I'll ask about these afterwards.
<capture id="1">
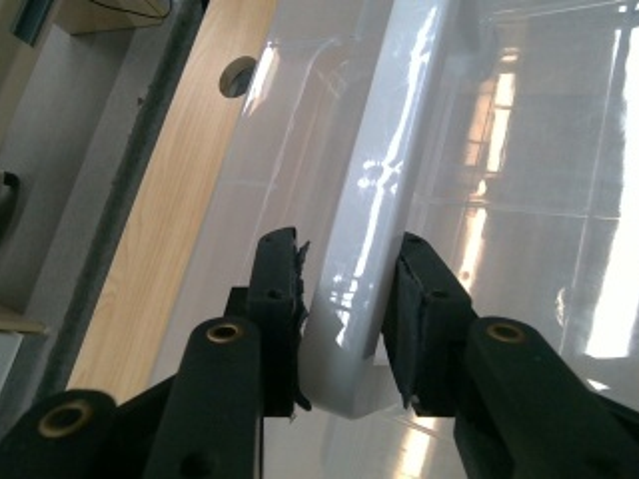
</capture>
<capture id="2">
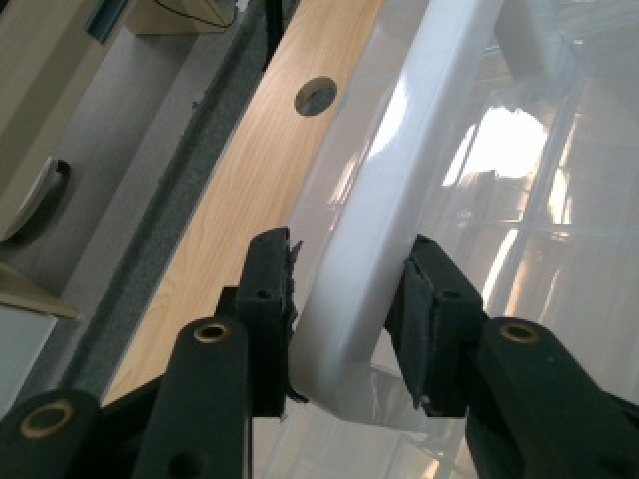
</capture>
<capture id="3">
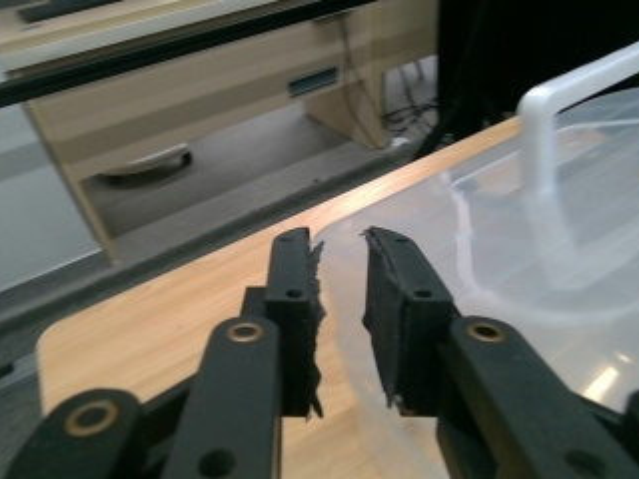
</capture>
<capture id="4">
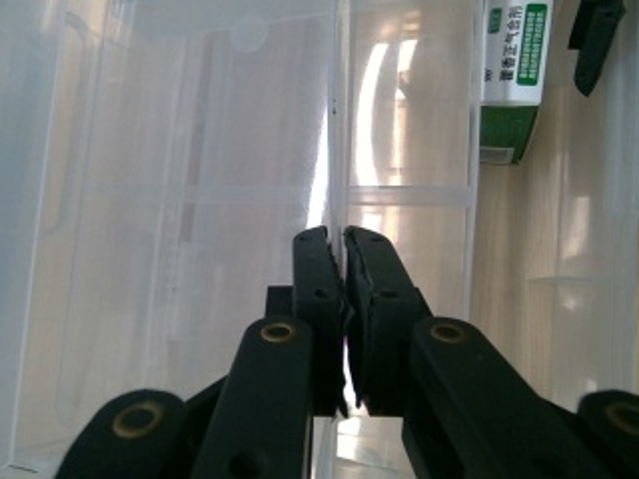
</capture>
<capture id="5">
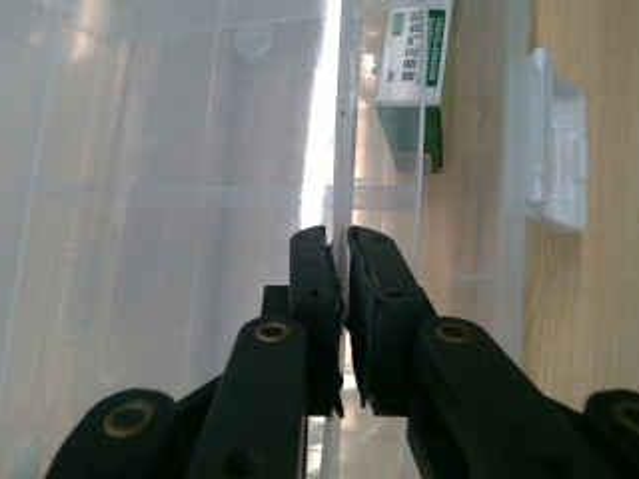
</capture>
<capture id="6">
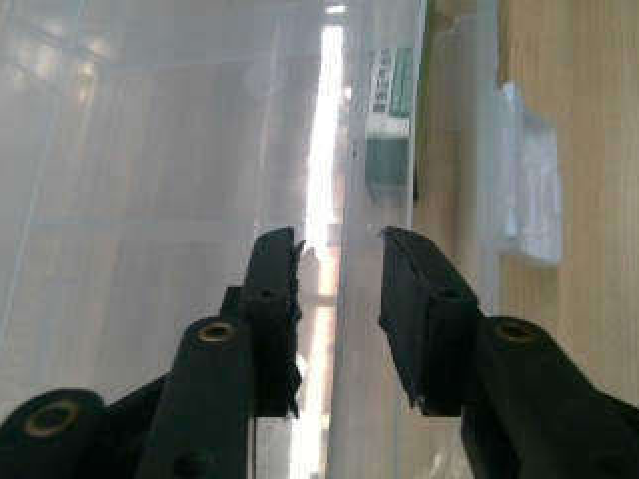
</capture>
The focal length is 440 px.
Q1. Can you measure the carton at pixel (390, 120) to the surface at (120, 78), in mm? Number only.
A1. 246

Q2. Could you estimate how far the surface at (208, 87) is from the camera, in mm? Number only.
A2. 314

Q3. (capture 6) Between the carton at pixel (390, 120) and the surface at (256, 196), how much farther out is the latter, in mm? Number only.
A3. 108

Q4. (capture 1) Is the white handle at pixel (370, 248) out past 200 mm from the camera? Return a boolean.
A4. False

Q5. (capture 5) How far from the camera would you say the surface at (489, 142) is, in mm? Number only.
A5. 271

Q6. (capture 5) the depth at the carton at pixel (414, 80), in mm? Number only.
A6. 187

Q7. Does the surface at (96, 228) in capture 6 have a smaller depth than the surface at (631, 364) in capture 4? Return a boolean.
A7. False

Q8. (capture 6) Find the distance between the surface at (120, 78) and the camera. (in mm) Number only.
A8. 327

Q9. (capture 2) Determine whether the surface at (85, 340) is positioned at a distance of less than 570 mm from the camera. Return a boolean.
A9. False

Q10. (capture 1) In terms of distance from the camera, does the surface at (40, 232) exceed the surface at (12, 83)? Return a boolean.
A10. True

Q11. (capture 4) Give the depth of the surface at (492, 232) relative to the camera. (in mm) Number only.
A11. 274

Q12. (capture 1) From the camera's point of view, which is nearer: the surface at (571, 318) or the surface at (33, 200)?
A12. surface at (571, 318)

